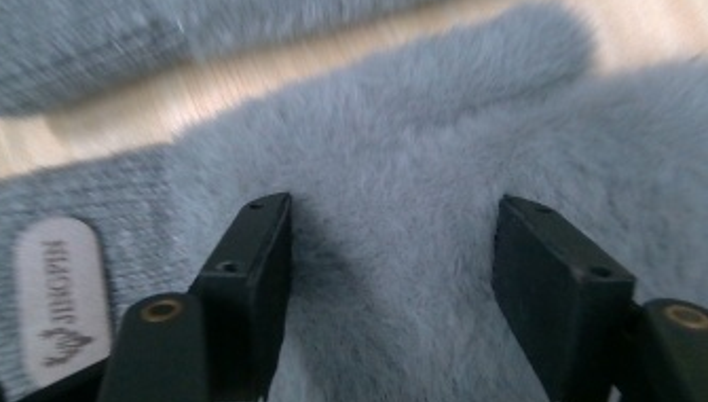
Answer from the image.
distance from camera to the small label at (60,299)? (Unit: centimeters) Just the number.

10.0

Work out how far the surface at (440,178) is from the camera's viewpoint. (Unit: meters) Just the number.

0.097

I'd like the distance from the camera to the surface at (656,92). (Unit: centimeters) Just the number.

10.2

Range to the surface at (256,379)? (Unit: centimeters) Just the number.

6.8

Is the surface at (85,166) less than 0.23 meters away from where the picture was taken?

yep

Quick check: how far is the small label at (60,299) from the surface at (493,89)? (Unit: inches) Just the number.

4.1

